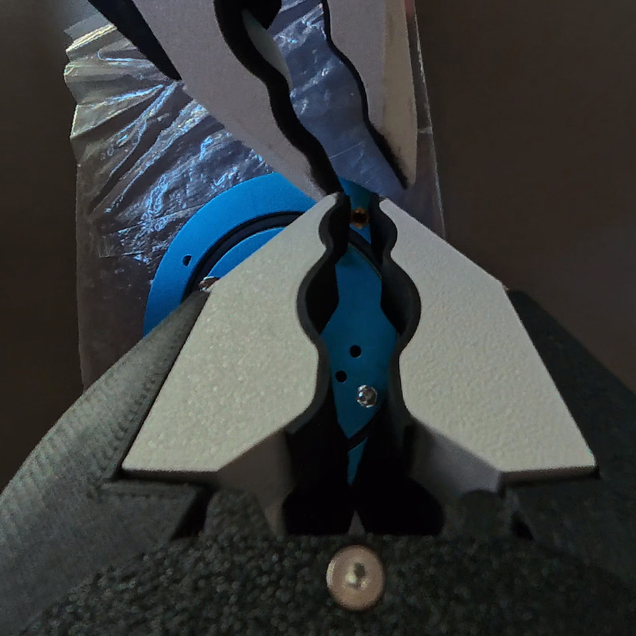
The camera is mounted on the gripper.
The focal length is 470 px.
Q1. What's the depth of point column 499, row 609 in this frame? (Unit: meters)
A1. About 0.050 m

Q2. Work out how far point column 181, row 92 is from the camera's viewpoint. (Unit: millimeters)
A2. About 217 mm

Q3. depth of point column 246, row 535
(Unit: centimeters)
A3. About 6.2 cm

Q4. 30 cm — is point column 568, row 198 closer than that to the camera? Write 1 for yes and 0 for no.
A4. 1

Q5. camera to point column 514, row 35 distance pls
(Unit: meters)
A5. About 0.163 m

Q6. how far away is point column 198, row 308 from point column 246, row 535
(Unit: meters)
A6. About 0.045 m

